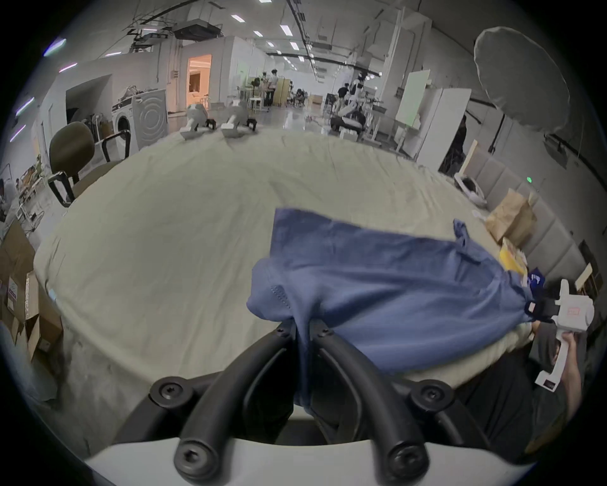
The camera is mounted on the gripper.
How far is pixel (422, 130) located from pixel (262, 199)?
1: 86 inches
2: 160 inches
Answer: 2
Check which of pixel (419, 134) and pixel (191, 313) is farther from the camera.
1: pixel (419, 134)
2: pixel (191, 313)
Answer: 1
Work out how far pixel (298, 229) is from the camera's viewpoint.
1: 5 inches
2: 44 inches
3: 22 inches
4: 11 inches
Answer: 4
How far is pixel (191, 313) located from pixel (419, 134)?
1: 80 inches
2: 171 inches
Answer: 2
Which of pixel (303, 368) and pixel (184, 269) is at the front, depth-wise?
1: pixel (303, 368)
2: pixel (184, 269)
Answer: 1
